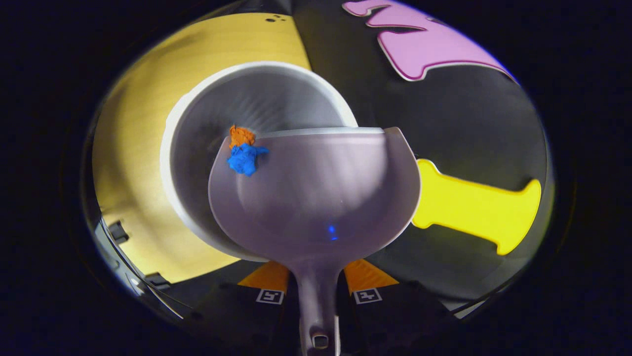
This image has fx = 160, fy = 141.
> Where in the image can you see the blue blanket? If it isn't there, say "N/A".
N/A
